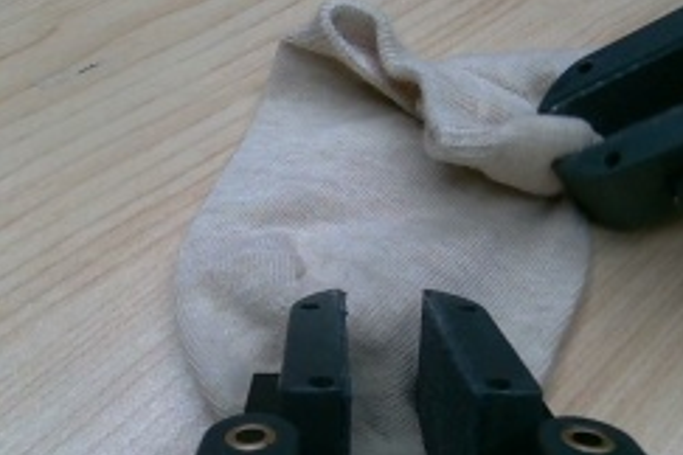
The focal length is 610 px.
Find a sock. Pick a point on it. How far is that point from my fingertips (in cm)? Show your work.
Where the fingertips would meet: at (375, 349), depth ~ 11.4 cm
Sock: at (389, 237), depth ~ 11.3 cm
Forward = object depth - fingertip depth = 11.3 - 11.4 = -0.1 cm
Right of the fingertips ~ 0.3 cm
Down from the fingertips ~ -2.1 cm
Straight-line distance = sqrt(forward**2 + right**2 + down**2) = sqrt((-0.1)**2 + 0.3**2 + (-2.1)**2) = 2.1 cm
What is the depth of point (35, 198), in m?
0.137
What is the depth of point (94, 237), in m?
0.132
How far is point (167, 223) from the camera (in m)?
0.134
